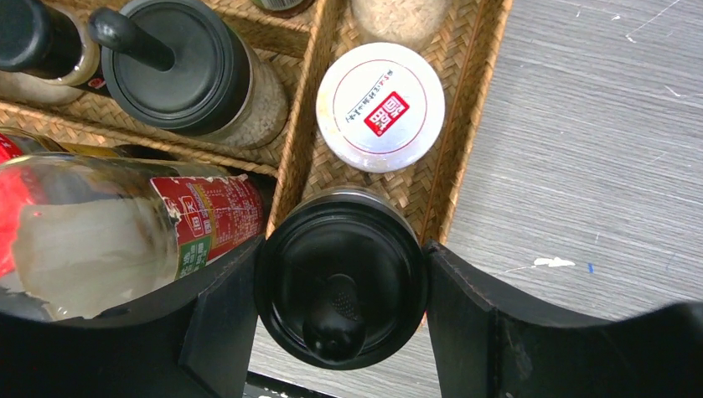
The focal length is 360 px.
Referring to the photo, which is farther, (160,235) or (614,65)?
(614,65)

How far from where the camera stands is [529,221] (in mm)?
269

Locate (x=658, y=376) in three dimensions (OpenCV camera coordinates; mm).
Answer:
(34, 20, 40)

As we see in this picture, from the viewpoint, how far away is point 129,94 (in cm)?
16.4

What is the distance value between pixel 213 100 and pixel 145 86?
0.030 metres

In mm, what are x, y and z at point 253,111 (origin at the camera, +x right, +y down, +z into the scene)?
(-54, -48, 201)

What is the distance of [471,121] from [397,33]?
0.074 metres

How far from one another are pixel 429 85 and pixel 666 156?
212 millimetres

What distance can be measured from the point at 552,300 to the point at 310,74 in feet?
0.780

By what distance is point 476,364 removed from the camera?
84 mm

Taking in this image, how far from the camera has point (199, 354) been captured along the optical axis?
3.22 inches

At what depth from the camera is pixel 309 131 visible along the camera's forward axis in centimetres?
24.9

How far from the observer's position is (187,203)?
153mm

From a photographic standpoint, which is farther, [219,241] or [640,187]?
[640,187]

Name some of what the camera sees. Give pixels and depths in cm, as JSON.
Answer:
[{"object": "white-lidded jar", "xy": [380, 107], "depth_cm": 17.2}, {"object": "black-capped bottle", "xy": [342, 249], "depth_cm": 12.0}]

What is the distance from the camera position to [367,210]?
0.407ft

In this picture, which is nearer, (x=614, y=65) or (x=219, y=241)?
(x=219, y=241)

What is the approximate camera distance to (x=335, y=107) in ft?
0.567
